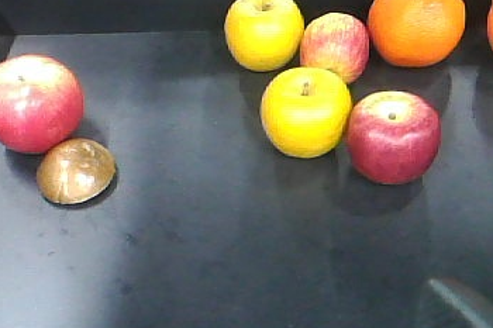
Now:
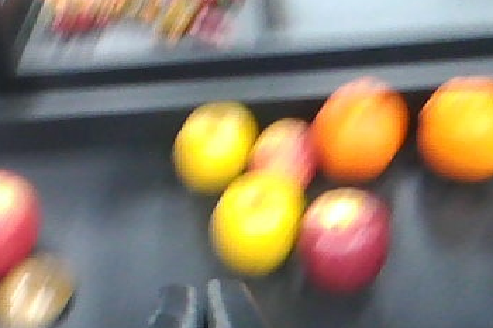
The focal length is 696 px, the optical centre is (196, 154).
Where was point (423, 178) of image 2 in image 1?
[484, 69]
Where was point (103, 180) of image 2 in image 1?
[149, 54]
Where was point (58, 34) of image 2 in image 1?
out of view
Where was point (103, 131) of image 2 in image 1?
[151, 2]
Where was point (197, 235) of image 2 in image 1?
[244, 117]
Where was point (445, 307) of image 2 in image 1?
out of view
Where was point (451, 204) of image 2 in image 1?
out of view
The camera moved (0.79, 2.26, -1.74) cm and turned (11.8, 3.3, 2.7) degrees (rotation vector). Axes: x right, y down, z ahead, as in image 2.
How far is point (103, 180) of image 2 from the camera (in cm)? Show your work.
Match in image 1: (149, 54)
Lens distortion: small
With the camera's turn undone = (149, 54) rotated by (-11.8, -3.3, -2.7) degrees = (108, 201)
Disparity in y = 201 - 180 = 21 px
Pixels from centre = 201 - 154 = 47 px
Depth = (focal length · move down - pixels from centre · move ahead) / disparity = (696 · 2.26 - 47 · (-1.74)) / 21 = (1572.96 - (-81.78)) / 21 = 1654.74 / 21 = 78.8 cm
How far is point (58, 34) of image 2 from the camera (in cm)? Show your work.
Match in image 1: out of view, so can't triangulate
Depth by eye ≈ 107.8 cm
